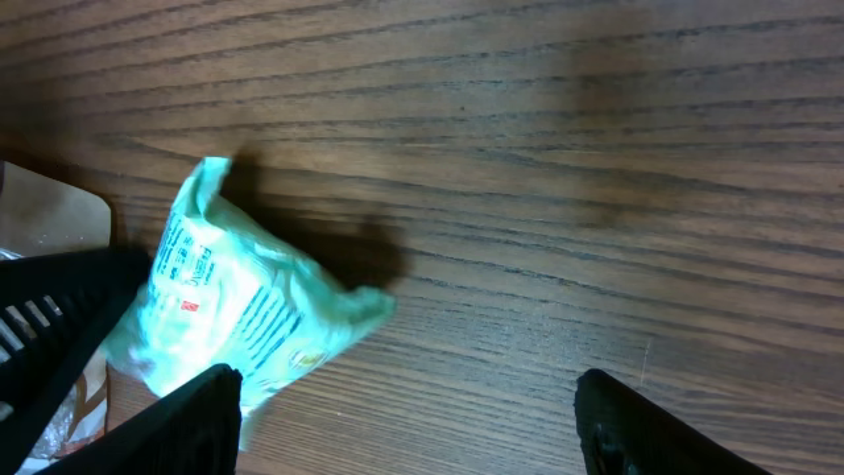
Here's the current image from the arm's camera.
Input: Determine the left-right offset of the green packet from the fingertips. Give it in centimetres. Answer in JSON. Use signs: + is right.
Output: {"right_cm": -5.3}
